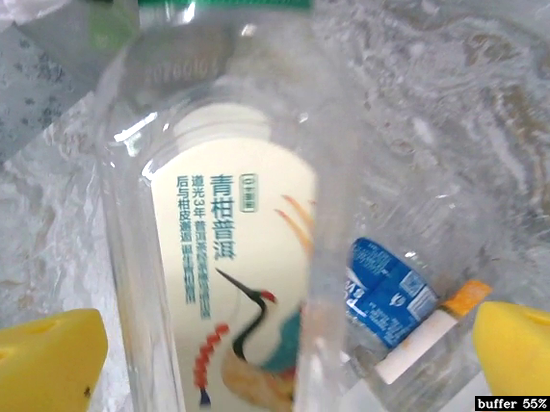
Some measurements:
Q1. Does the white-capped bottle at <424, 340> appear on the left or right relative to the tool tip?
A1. Right.

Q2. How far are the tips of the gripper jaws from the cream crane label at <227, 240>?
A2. 3.4 centimeters.

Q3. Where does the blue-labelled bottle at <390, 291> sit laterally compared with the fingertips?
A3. Right 6.5 centimeters.

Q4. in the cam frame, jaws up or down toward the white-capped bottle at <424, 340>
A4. Down.

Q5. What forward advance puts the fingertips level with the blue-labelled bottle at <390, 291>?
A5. 11.2 centimeters.

